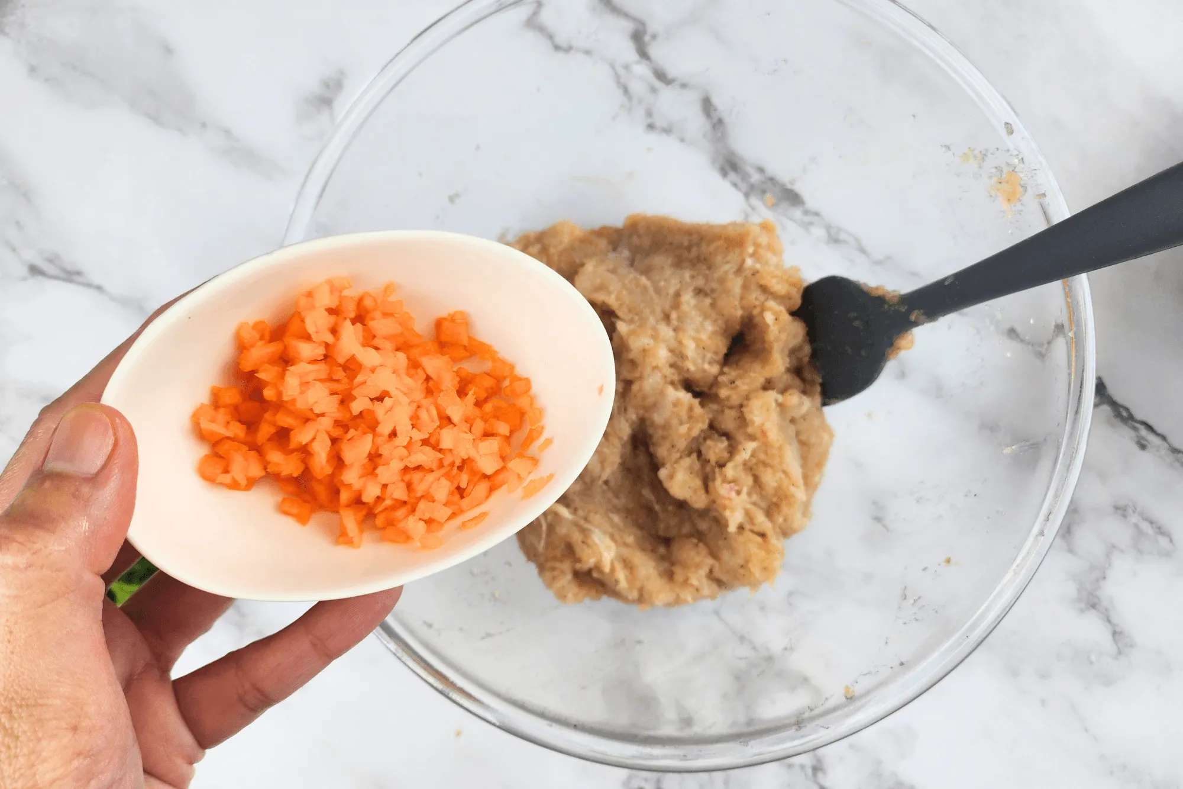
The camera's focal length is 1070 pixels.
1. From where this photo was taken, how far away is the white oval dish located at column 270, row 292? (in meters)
roughly 0.251 meters
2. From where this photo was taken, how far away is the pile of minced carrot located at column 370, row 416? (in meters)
roughly 0.245 meters
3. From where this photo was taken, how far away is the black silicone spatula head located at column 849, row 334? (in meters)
roughly 0.300 meters
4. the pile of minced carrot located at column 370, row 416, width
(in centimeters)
roughly 6.2 centimeters
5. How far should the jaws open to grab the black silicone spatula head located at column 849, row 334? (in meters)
roughly 0.034 meters
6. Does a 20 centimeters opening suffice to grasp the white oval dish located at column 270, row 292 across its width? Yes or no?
yes
